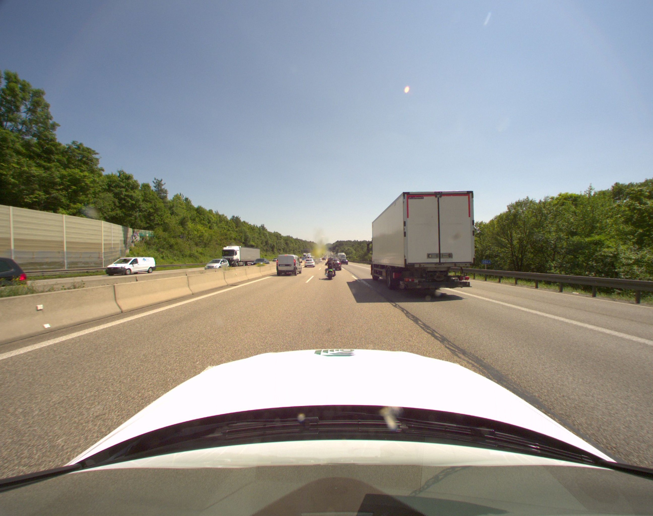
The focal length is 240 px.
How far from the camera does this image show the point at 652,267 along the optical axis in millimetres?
14081

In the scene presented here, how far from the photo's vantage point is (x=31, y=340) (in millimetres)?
4776

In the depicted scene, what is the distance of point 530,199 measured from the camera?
67.0 feet

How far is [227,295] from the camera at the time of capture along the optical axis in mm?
10495

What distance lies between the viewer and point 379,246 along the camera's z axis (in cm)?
1415

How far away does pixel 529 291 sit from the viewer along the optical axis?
10867 mm

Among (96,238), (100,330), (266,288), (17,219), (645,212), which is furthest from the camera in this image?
(96,238)

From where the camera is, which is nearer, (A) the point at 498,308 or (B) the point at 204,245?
(A) the point at 498,308

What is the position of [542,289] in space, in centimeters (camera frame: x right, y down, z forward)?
(1004, 156, 1160)

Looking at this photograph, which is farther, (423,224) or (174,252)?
(174,252)

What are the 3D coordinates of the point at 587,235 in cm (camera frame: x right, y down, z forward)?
(1783, -143, 1701)

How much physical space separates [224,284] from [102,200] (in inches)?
1305

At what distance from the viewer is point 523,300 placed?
27.9 feet

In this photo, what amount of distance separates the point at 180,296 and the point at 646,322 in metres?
13.8

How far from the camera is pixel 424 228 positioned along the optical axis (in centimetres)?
860

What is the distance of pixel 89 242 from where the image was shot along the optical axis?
2674cm

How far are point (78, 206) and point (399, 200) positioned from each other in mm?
35980

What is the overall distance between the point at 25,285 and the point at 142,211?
138 feet

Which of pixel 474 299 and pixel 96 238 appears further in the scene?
pixel 96 238

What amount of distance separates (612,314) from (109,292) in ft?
44.7

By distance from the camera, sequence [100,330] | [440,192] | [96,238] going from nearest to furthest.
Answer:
[100,330] < [440,192] < [96,238]

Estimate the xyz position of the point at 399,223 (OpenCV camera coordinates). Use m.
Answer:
(2.69, -1.27, 9.59)

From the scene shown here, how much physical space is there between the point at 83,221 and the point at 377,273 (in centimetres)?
3159
